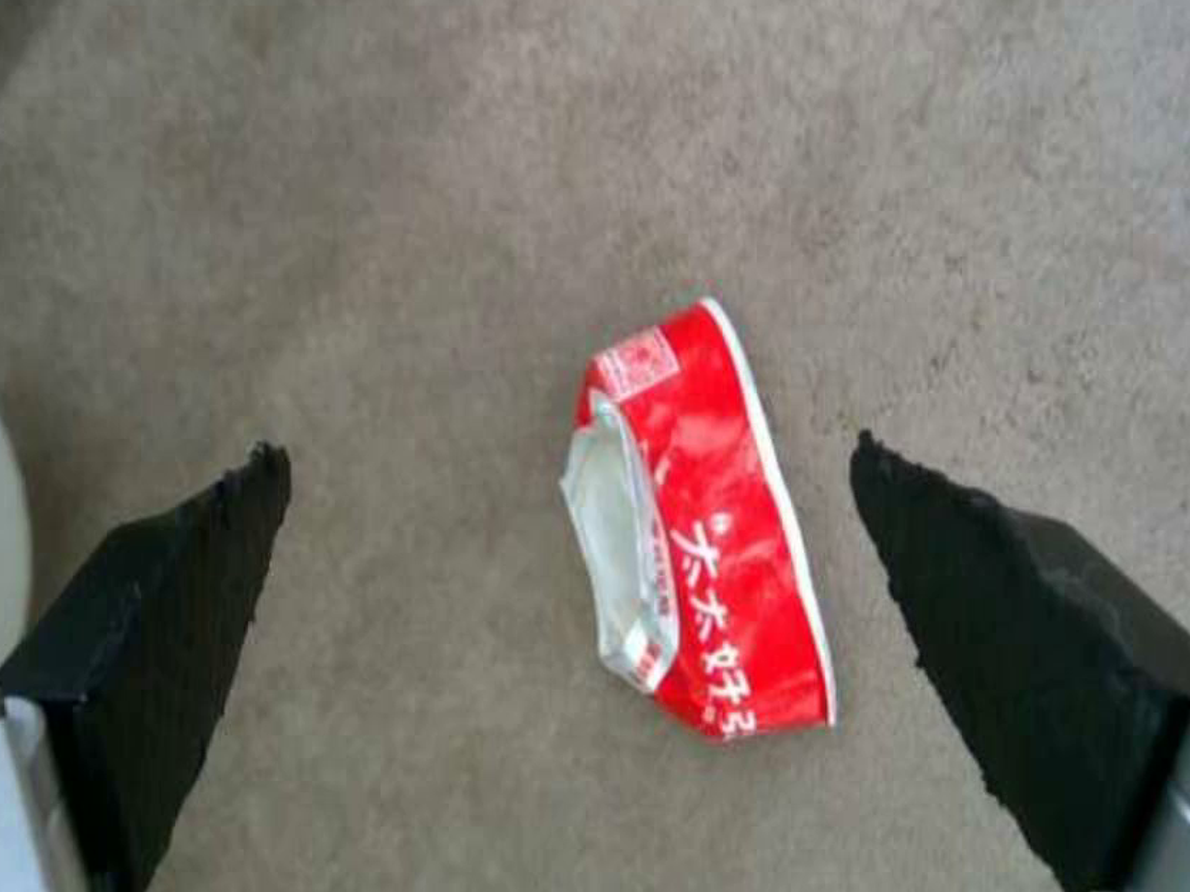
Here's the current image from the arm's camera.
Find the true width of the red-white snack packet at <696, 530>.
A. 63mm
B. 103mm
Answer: B
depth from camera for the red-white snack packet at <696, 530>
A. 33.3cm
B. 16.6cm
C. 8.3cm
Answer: A
